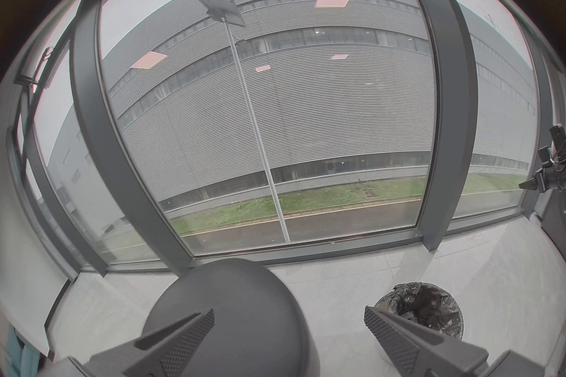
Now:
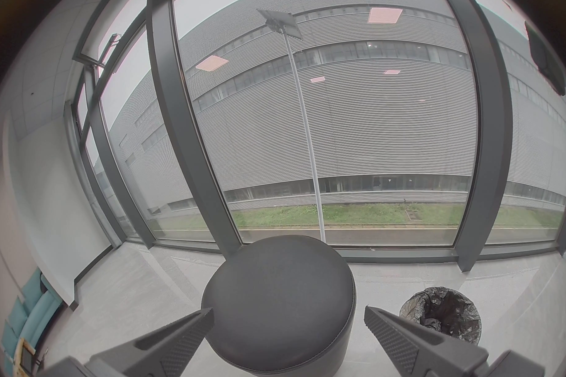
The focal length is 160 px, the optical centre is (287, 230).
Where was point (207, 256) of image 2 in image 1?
[161, 276]
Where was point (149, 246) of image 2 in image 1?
[103, 274]
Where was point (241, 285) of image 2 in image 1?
hidden
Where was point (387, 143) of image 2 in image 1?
[335, 125]
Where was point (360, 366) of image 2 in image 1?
[339, 373]
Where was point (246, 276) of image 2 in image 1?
hidden
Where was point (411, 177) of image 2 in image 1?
[365, 161]
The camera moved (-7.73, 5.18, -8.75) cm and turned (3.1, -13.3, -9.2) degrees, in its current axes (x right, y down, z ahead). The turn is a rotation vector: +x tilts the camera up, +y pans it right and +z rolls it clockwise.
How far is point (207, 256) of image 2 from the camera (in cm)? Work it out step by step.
Same point in image 1: (161, 276)
Lens distortion: too large to triangulate
Estimated depth ≈ 123.3 cm
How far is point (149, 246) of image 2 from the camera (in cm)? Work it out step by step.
Same point in image 1: (103, 274)
Lens distortion: too large to triangulate
Estimated depth ≈ 164.4 cm
